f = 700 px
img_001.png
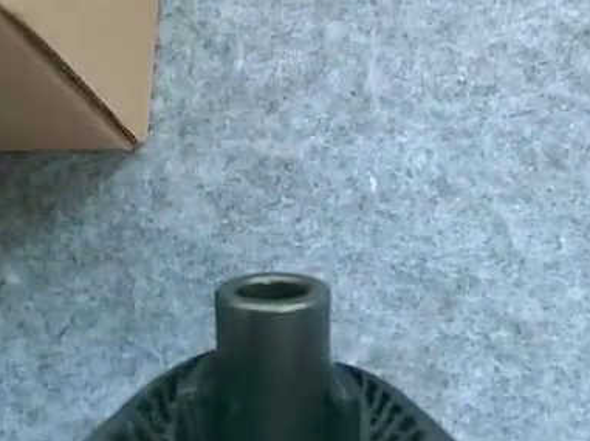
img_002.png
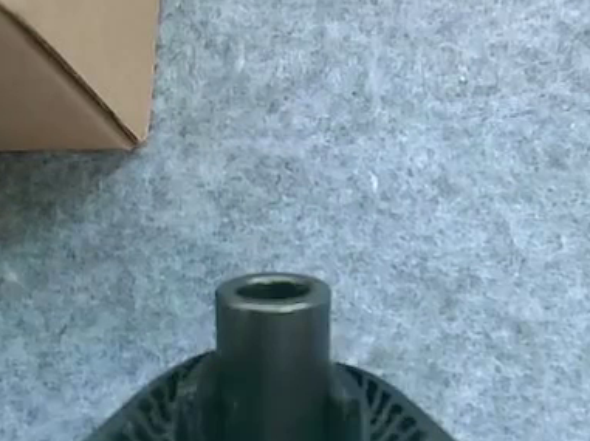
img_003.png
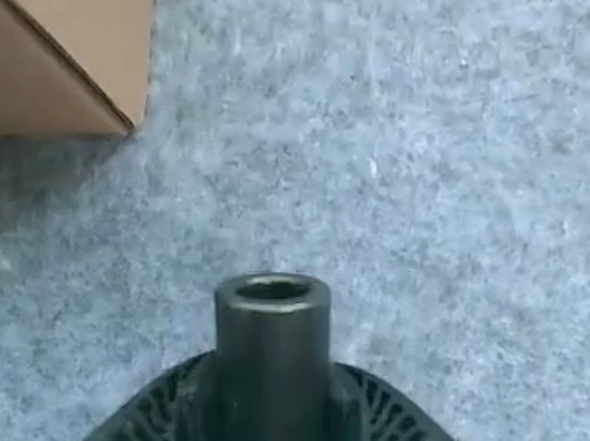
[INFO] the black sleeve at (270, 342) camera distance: 10.7 centimetres
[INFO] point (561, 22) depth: 16.7 centimetres
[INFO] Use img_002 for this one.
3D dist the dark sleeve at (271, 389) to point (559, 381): 7.5 centimetres
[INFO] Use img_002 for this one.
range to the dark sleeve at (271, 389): 10.8 centimetres
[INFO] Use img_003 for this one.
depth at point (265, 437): 10.9 centimetres
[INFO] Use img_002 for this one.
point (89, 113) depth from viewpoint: 15.6 centimetres
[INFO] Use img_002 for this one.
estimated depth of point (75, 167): 17.9 centimetres
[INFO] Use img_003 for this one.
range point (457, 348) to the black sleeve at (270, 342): 6.1 centimetres
